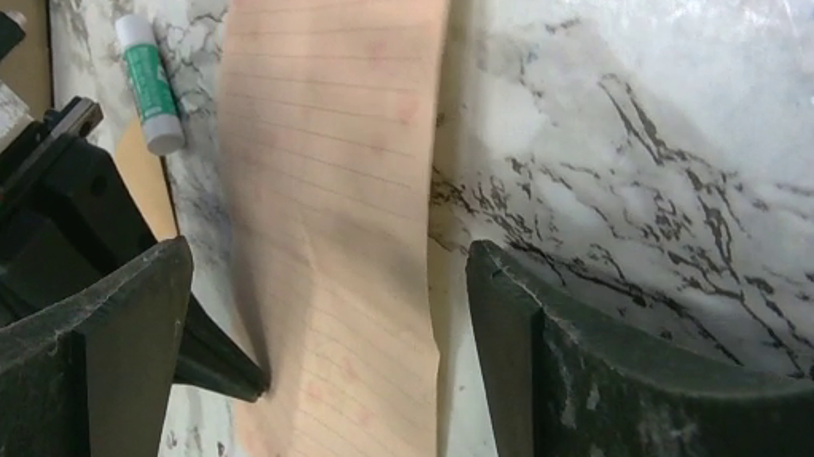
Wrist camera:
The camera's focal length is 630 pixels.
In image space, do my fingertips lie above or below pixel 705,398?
above
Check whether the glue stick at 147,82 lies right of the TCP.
no
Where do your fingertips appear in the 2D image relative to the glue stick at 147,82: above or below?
below
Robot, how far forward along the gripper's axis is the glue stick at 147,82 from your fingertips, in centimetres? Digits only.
16.4
